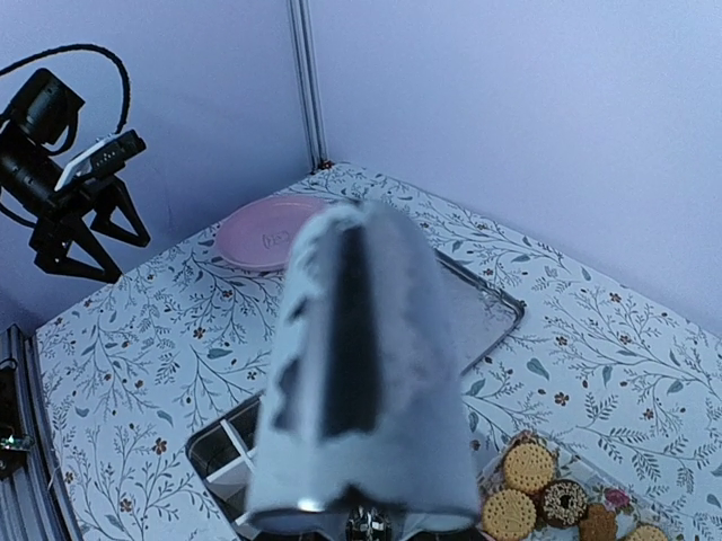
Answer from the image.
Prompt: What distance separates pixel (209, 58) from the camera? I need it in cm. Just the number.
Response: 57.9

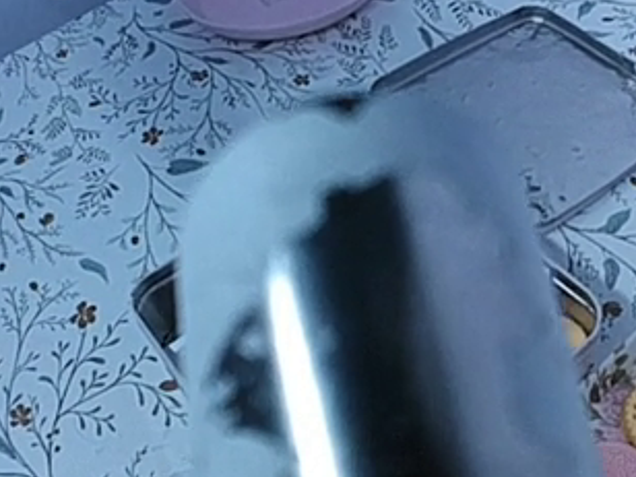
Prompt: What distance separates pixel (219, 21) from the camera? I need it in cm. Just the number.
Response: 61.2

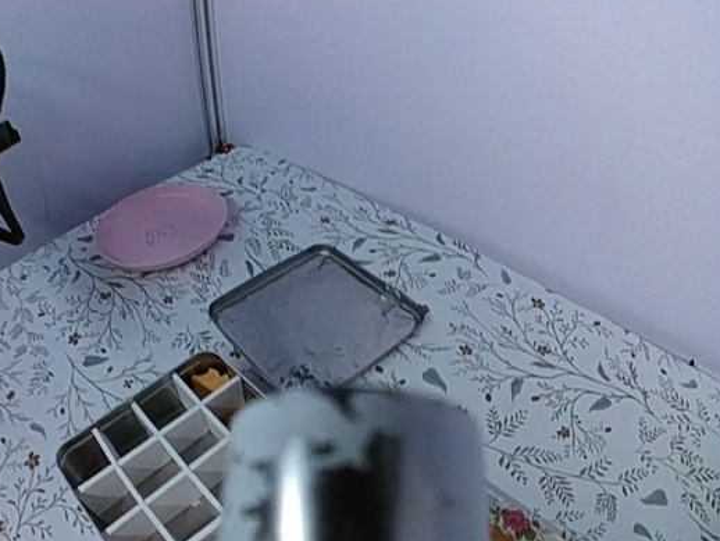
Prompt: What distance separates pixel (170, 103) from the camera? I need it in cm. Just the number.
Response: 77.2

